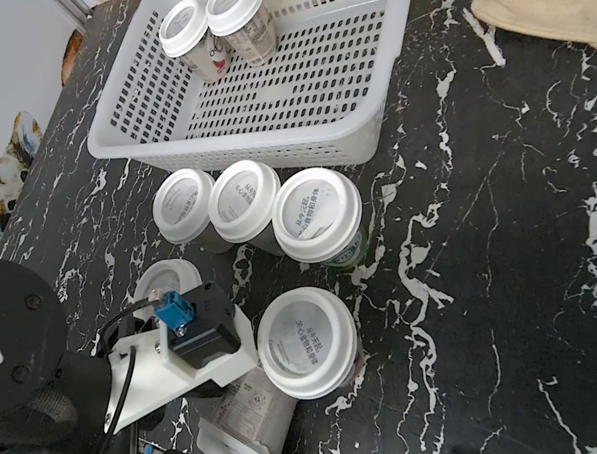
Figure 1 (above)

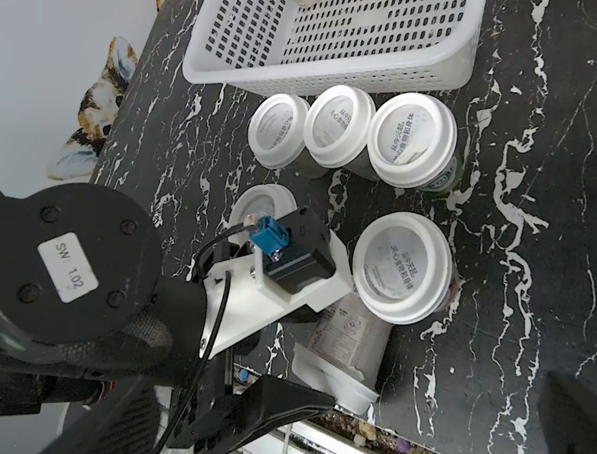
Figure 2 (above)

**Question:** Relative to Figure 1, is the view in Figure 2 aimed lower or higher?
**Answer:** Lower

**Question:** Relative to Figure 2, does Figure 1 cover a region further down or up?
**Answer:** Up

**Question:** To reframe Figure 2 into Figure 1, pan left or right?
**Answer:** Right

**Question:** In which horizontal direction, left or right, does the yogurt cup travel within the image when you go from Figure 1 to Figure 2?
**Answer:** Right

